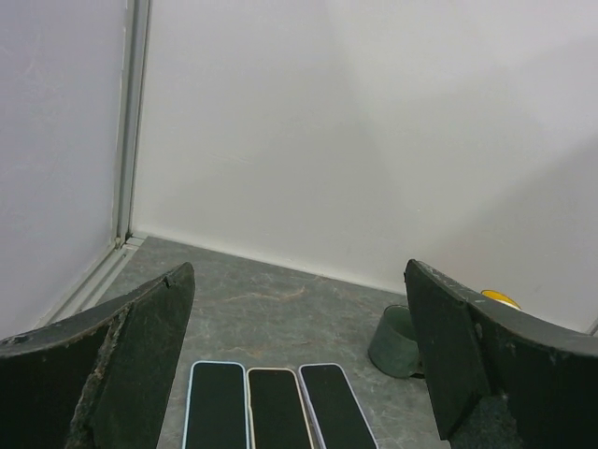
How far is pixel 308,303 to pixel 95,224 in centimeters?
In the real scene, pixel 308,303 and pixel 95,224 are separated by 42.8 centimetres, point to point.
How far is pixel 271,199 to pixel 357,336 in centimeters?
In the real scene, pixel 271,199 and pixel 357,336 are separated by 32.6 centimetres, point to point.
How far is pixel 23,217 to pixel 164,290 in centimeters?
In the real scene, pixel 23,217 and pixel 164,290 are separated by 46.6 centimetres, point to point.
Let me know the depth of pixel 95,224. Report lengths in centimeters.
From the lens, pixel 95,224 is about 67.5 centimetres away.
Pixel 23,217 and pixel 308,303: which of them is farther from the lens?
Of the pair pixel 23,217 and pixel 308,303, the one farther out is pixel 308,303.
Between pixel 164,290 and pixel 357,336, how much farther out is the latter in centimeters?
How much farther pixel 357,336 is than pixel 164,290 from the camera: 55.5 centimetres.
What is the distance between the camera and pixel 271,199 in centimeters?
From the lens, pixel 271,199 is about 78.0 centimetres away.
